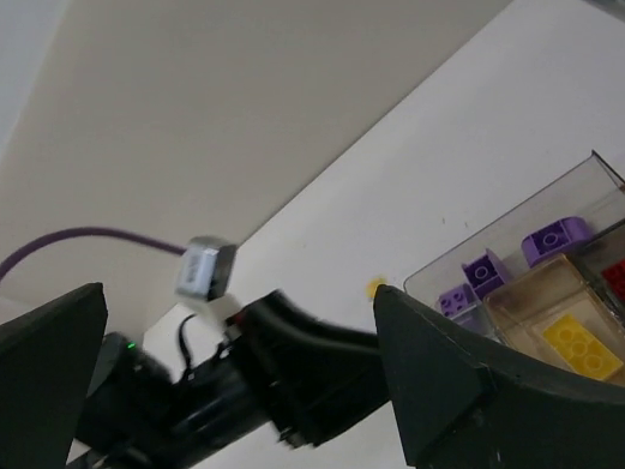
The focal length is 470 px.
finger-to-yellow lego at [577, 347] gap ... 15.1 in.
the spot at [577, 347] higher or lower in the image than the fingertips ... Lower.
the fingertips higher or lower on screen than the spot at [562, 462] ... Higher.
